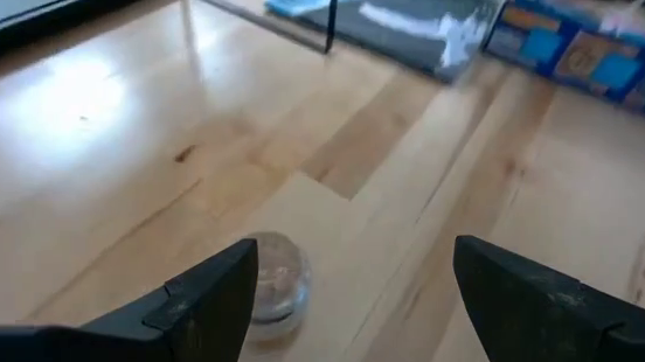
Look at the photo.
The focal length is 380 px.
The range from the camera to pixel (360, 297) is 8.4 inches.
Checking pixel (143, 72) against pixel (425, 235), the one with less depth is pixel (425, 235).
Measured in 3D, the distance from pixel (143, 72) to pixel (640, 22) is 17.5 inches.
Out of pixel (640, 22) and pixel (259, 130), the one further from the camera is pixel (640, 22).
